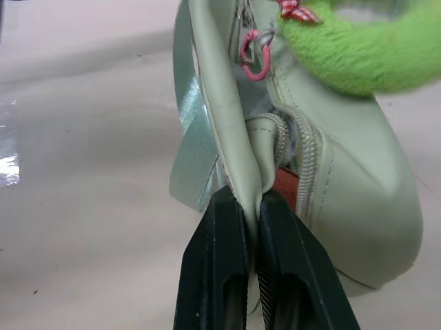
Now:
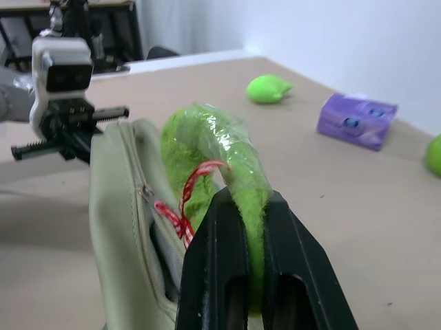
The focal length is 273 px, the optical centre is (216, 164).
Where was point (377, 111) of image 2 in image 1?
out of view
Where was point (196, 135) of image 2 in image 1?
out of view
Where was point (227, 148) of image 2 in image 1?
moved
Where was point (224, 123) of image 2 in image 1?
moved
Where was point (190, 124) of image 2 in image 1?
moved
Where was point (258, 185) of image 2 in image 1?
moved
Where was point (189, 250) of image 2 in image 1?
on the gripper
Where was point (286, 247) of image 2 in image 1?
on the gripper
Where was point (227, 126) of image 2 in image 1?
moved
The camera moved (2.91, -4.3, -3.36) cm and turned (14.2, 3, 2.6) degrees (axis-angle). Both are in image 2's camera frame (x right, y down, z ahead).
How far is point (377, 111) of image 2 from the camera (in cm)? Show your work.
Same point in image 1: out of view, so can't triangulate
Depth by eye: about 46.9 cm
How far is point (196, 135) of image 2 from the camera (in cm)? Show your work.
Same point in image 1: out of view, so can't triangulate
Depth by eye: about 11.3 cm
